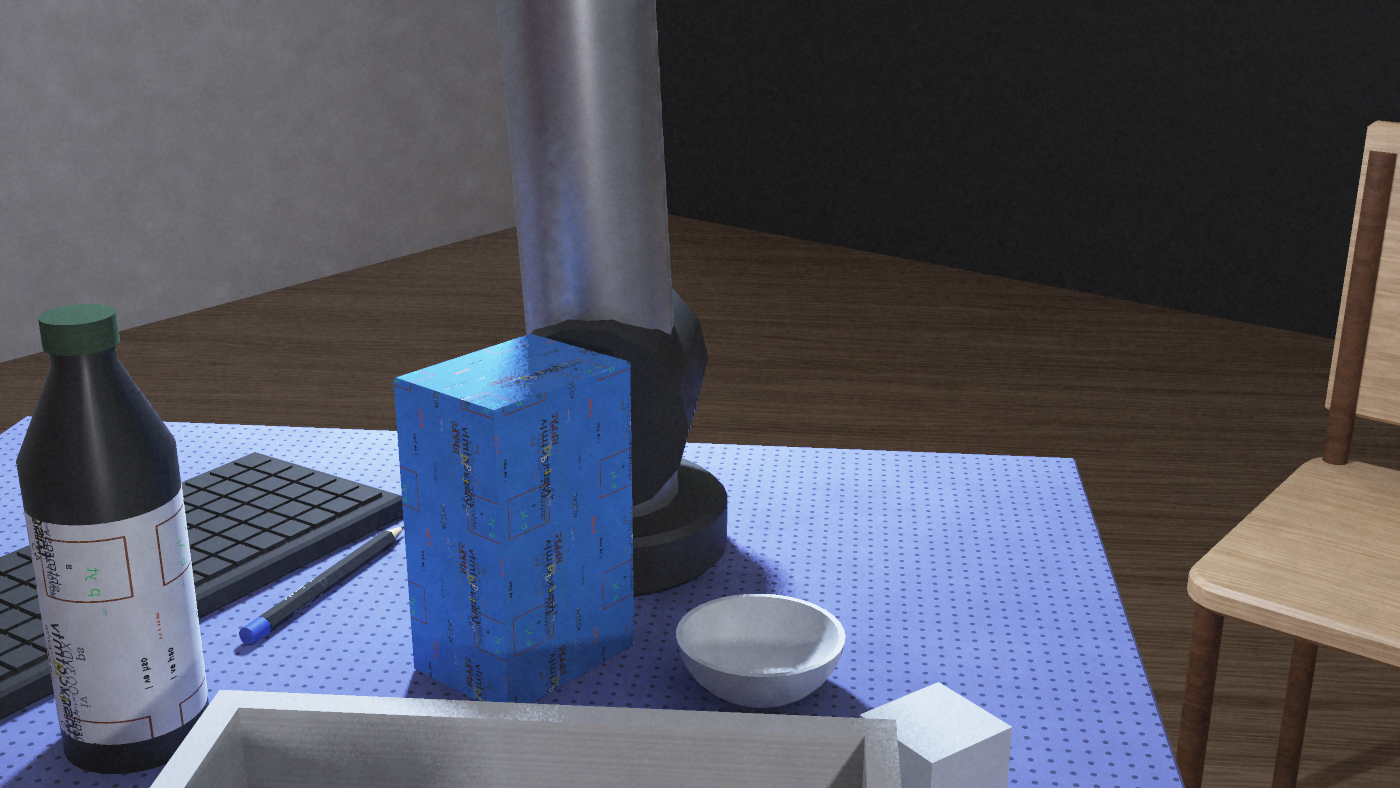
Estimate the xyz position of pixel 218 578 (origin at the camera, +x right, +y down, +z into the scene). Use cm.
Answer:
(-25.6, 9.8, 80.8)

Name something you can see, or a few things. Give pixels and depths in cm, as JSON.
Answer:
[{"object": "pencil", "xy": [317, 587], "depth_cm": 81.2}, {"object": "bowl", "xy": [760, 648], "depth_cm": 75.4}]

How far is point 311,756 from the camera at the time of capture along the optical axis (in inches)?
22.84

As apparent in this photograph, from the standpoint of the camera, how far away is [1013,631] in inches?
30.88

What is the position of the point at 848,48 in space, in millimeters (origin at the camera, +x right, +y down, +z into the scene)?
(421, -979, 4301)

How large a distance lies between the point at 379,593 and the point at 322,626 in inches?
1.69

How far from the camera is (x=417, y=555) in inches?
28.32

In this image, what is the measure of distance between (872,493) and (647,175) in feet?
0.913

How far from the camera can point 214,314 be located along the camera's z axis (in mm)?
3849

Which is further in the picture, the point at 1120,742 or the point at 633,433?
the point at 633,433

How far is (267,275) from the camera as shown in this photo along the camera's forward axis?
402.8 cm

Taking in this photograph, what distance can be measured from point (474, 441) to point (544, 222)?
156mm

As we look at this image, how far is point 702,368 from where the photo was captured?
0.864 metres

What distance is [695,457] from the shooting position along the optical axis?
100.4 cm

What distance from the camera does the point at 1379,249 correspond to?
1.660 m

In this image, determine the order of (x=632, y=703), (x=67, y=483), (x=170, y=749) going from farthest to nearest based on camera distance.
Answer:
(x=632, y=703)
(x=170, y=749)
(x=67, y=483)

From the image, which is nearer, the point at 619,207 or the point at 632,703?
the point at 632,703

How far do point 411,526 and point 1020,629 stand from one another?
1.037 feet
